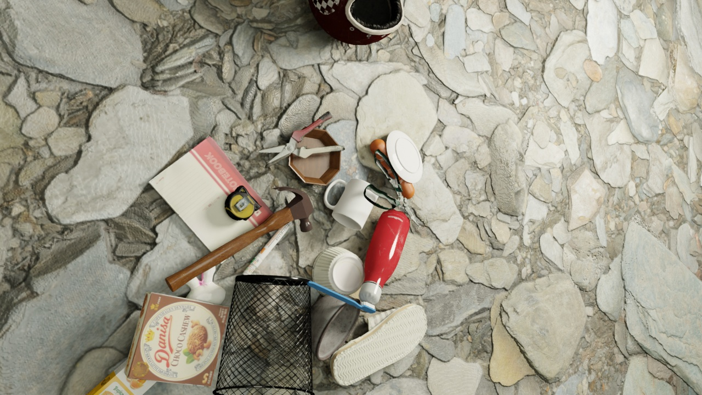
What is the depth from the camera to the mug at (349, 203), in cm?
111.5
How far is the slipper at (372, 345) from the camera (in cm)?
112.1
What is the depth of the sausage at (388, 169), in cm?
119.2
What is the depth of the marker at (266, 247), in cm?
103.7
